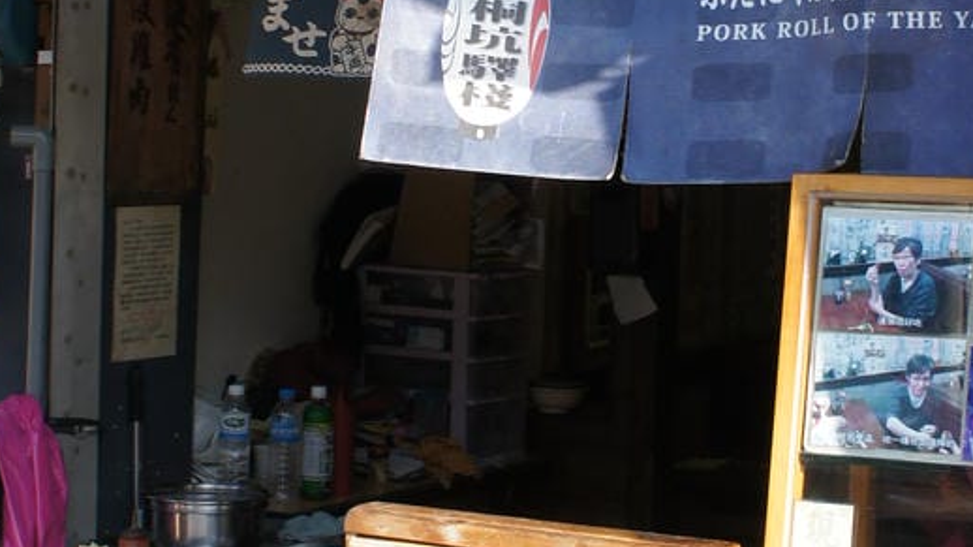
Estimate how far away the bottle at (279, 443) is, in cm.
492.0
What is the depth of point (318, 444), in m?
4.868
